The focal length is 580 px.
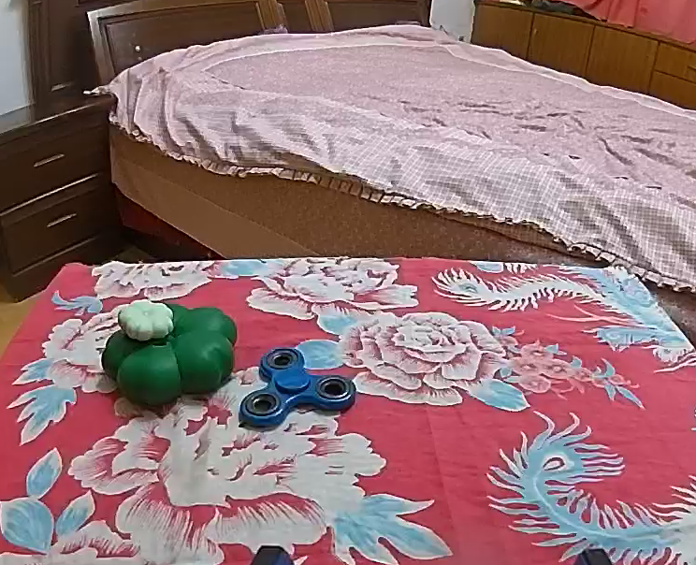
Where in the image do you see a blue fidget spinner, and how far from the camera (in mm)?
[296, 386], 350 mm

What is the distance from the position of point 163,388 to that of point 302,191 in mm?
802

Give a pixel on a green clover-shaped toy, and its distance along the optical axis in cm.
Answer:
(169, 355), 35.3 cm

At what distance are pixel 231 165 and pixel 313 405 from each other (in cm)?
97.6

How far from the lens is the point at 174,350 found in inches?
14.10

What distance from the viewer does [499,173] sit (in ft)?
3.110

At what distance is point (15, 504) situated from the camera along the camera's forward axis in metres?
0.276

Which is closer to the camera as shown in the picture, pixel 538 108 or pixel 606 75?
pixel 538 108

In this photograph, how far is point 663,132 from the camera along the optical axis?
1.461 metres

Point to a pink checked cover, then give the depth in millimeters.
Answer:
[495,148], 1012 millimeters

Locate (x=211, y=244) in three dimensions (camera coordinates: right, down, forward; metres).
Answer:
(-0.334, -0.101, 1.391)

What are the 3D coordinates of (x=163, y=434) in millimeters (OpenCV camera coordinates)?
(-114, 86, 327)

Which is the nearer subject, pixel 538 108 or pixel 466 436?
pixel 466 436

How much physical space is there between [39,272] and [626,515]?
1.716 meters

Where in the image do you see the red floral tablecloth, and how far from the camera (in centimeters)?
(448, 466), 30.5 centimeters

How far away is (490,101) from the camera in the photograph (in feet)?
5.120

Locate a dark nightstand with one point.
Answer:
(41, 195)

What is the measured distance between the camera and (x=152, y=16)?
1.803m

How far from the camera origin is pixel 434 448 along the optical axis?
12.48 inches

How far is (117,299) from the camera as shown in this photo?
1.532 feet

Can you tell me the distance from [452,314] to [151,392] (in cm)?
23.4

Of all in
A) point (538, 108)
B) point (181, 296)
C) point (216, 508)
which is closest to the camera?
point (216, 508)
